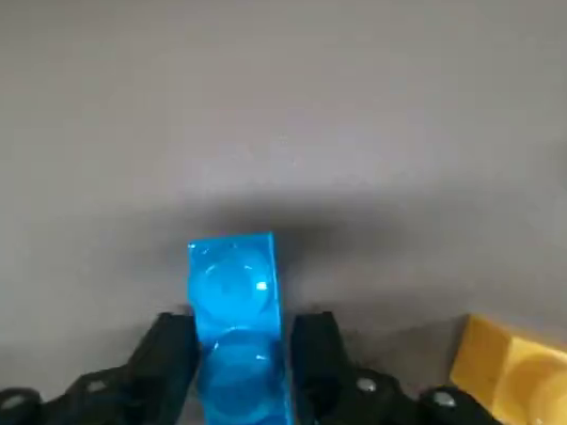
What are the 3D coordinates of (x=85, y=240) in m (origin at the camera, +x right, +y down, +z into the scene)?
(-0.092, 0.013, 0.191)

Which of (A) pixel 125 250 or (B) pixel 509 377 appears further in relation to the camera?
(A) pixel 125 250

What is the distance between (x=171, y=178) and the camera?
7.50 inches

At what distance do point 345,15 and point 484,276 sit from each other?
0.135m

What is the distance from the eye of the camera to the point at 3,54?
0.632ft

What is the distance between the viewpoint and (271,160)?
19.0cm

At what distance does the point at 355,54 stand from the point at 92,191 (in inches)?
5.45

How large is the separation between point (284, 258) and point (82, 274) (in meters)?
0.094

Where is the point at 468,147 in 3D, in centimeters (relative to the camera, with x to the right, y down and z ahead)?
(8.4, -3.0, 18.9)

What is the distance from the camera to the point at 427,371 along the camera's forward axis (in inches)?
7.38

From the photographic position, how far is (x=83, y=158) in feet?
0.628

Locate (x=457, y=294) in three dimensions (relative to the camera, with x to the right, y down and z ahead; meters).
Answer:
(0.078, 0.037, 0.188)

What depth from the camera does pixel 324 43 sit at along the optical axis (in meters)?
0.191

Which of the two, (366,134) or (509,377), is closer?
(509,377)

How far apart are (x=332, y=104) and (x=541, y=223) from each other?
10.9 centimetres

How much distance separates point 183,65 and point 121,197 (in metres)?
0.068

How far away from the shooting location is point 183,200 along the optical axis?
0.190 metres

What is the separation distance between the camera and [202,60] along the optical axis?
0.191 m

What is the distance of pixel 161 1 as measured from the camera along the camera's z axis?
192mm

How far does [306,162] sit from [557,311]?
13.0cm

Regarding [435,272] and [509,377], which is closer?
[509,377]
